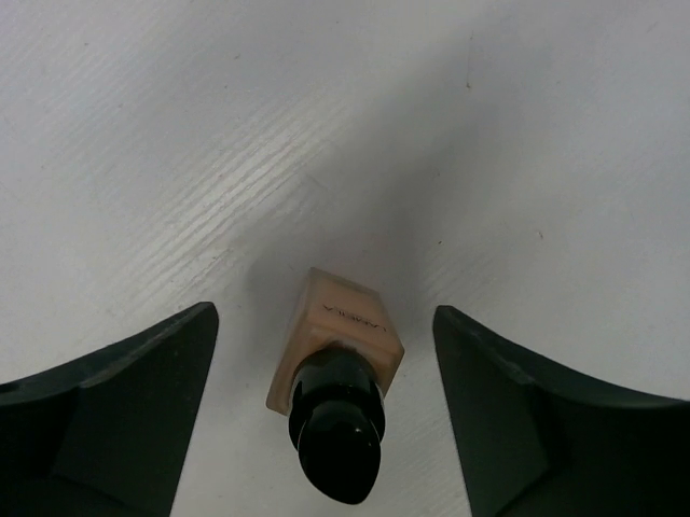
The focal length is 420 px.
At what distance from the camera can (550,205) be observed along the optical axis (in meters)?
0.17

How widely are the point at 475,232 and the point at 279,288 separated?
8.5cm

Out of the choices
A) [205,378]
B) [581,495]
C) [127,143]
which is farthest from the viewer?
[127,143]

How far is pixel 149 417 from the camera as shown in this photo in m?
0.10

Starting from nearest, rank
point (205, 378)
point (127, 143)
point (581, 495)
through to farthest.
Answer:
point (581, 495)
point (205, 378)
point (127, 143)

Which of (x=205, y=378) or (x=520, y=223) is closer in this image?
(x=205, y=378)

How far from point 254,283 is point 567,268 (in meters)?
0.13

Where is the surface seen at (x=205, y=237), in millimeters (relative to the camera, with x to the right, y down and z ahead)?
(-55, -12, 171)

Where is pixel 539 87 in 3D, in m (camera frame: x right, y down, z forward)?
(0.079, -0.071, 0.165)

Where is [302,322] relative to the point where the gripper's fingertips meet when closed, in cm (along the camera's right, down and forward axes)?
(-0.5, -0.1, -3.2)

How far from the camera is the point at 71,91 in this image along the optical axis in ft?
0.52

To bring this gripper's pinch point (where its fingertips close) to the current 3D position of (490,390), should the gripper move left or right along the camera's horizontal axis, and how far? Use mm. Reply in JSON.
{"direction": "right", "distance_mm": 40}

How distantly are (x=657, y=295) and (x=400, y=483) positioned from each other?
14.3 cm

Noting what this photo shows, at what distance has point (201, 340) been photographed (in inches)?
5.34

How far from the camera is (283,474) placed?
0.19 m

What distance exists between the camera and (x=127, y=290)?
173 millimetres

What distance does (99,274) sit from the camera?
0.17m

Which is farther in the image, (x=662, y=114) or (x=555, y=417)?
(x=662, y=114)

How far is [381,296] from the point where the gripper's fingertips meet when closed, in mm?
37

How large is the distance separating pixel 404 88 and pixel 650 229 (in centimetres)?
12.1

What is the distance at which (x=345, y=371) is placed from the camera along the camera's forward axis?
0.322 ft

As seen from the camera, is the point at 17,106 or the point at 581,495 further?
the point at 17,106

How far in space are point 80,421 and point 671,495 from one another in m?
0.09

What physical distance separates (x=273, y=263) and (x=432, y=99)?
9.1cm

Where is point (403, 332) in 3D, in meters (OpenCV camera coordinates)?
(0.027, 0.028, 0.182)

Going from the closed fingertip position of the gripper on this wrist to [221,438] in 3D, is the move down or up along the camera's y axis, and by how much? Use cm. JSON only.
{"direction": "down", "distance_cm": 6.0}

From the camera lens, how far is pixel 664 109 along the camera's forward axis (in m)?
0.17
